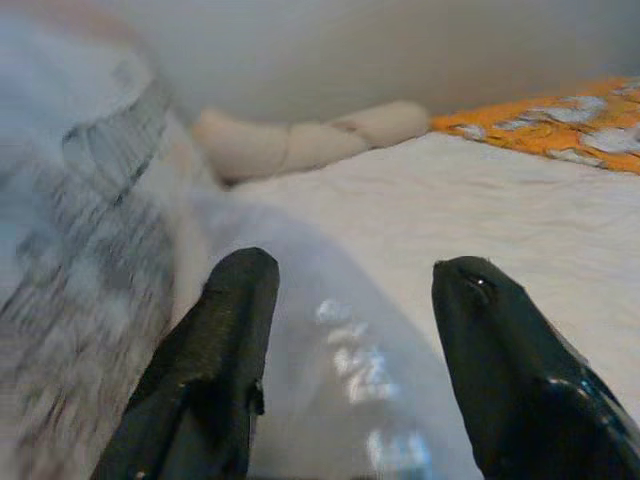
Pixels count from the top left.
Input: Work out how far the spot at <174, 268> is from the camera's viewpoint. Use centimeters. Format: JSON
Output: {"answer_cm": 34.1}
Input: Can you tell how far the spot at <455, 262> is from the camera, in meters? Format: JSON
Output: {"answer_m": 0.094}
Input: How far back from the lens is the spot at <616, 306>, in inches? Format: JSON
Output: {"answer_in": 19.5}
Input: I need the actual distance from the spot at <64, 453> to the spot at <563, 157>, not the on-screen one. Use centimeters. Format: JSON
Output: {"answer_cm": 103.6}
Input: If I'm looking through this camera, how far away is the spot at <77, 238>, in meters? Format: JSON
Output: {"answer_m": 0.213}
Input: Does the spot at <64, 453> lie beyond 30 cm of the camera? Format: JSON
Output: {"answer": false}
